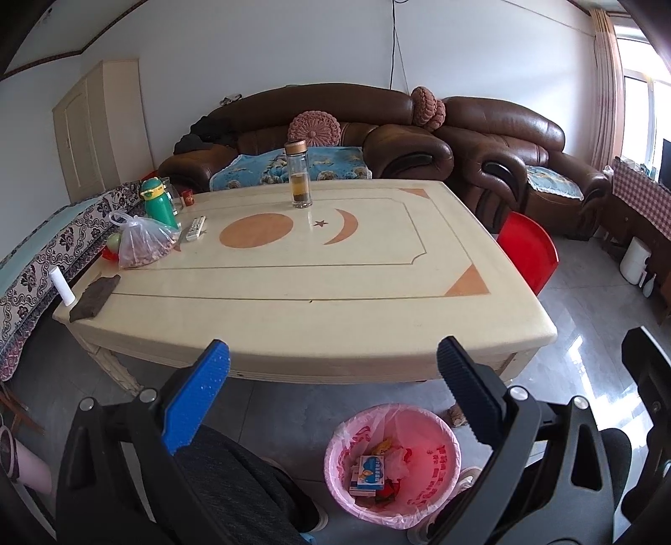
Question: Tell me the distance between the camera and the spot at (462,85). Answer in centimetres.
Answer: It's 156.8 cm away.

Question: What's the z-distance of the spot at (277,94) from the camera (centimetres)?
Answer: Close to 161.6 cm.

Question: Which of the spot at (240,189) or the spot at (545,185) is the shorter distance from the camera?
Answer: The spot at (240,189), by the look of it.

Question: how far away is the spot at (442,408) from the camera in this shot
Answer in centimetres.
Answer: It's roughly 67.3 cm from the lens.

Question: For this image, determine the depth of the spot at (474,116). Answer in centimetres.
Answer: Roughly 152.7 cm.

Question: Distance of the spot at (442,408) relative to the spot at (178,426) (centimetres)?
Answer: I'd say 81.7 cm.

